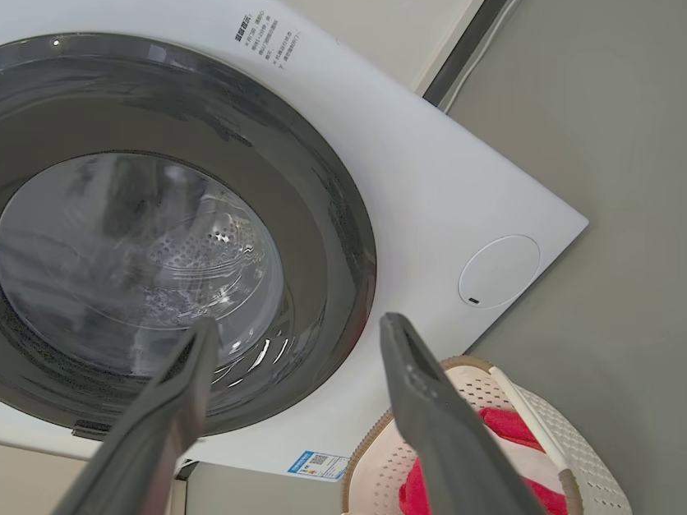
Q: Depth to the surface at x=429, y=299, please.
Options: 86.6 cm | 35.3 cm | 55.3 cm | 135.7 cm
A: 55.3 cm
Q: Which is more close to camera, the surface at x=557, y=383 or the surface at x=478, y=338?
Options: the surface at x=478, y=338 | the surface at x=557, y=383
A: the surface at x=557, y=383
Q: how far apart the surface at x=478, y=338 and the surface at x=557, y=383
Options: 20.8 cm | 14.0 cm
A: 14.0 cm
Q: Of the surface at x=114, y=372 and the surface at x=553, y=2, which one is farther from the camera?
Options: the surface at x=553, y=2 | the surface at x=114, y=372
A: the surface at x=553, y=2
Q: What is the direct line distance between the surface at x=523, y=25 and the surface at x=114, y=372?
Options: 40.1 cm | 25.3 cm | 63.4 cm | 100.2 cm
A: 100.2 cm
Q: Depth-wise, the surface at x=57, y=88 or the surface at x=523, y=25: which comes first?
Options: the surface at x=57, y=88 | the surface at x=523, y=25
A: the surface at x=57, y=88
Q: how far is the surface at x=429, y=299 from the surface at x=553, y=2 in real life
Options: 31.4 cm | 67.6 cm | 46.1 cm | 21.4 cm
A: 67.6 cm
